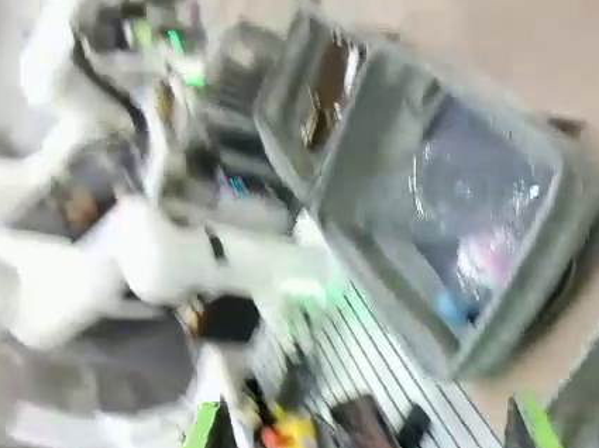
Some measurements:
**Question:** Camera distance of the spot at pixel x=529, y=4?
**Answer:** approximately 47.9cm

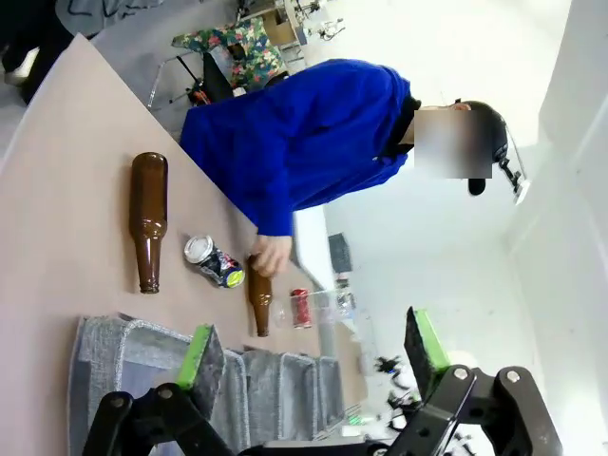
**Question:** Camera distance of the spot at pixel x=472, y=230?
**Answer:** approximately 364.4cm

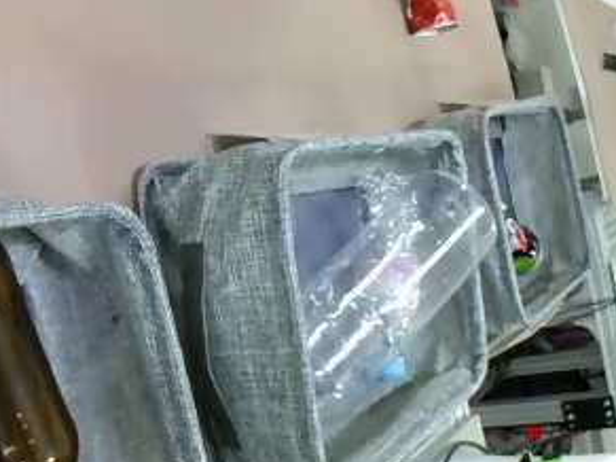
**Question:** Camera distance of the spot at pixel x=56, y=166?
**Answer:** approximately 43.5cm

